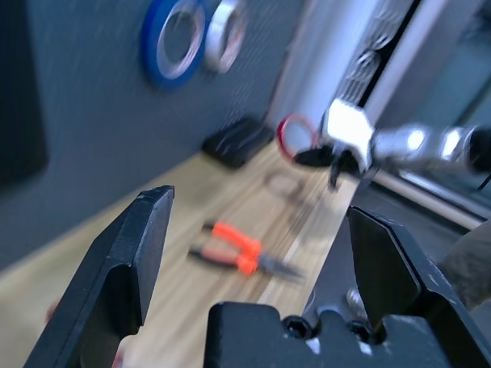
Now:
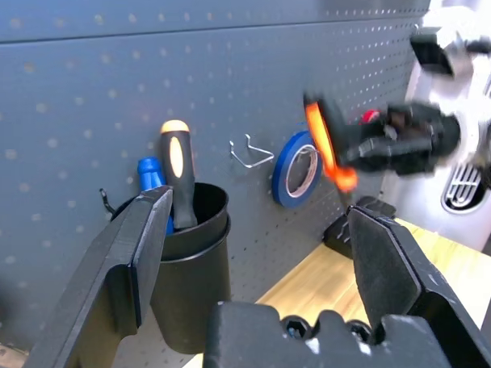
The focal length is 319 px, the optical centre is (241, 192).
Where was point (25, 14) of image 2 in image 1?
out of view
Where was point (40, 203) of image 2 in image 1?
out of view
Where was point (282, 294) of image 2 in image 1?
hidden
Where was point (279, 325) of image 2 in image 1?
on the gripper
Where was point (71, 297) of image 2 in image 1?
on the gripper
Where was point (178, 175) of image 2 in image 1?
out of view
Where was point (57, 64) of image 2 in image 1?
out of view
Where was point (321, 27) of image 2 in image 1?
out of view
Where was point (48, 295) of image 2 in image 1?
out of view
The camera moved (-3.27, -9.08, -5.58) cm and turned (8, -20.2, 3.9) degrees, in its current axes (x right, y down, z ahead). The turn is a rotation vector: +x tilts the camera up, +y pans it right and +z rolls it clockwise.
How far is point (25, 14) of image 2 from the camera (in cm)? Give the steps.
Match in image 1: out of view, so can't triangulate
Depth ≈ 19.0 cm
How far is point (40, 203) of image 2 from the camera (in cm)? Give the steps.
Match in image 1: out of view, so can't triangulate
Depth ≈ 22.8 cm
